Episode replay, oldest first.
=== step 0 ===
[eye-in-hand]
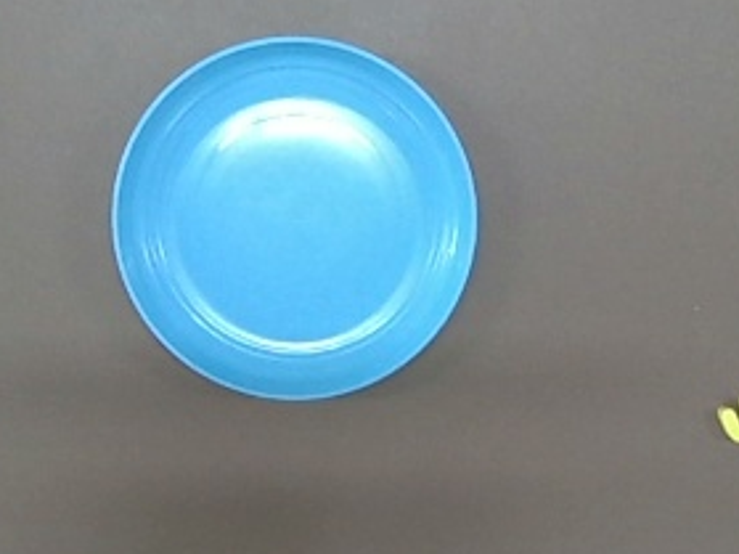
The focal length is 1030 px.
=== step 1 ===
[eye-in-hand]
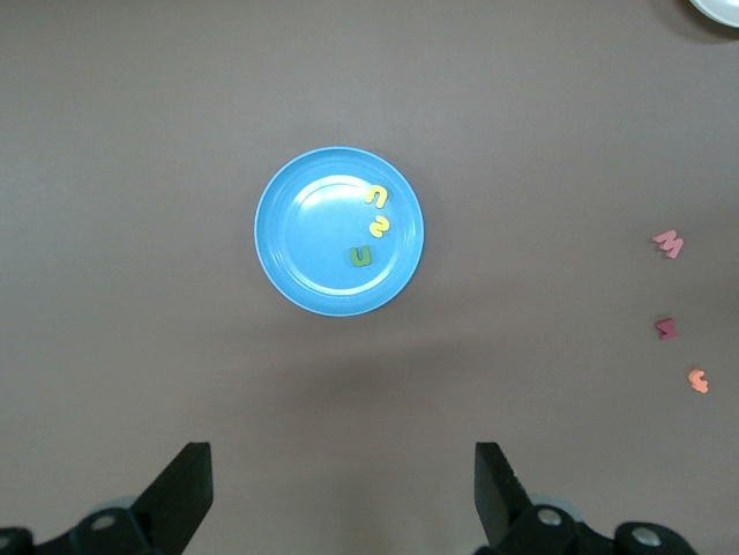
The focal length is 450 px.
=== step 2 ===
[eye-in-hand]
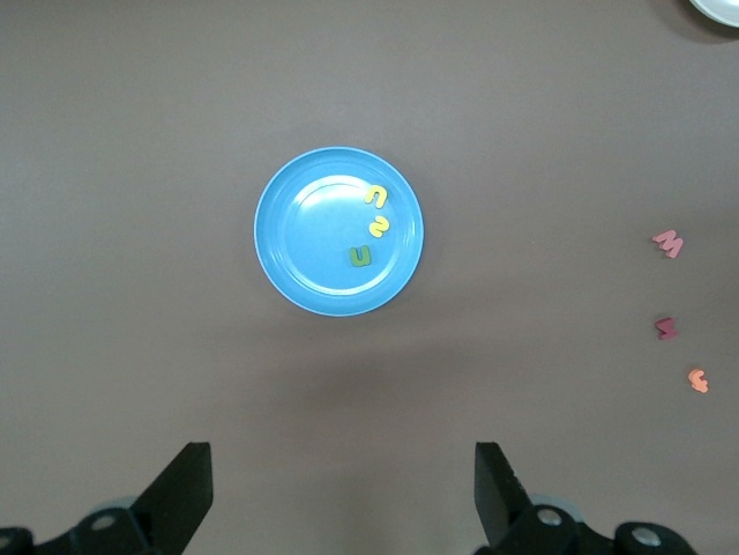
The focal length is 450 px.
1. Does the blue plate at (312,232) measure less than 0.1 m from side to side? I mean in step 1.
No
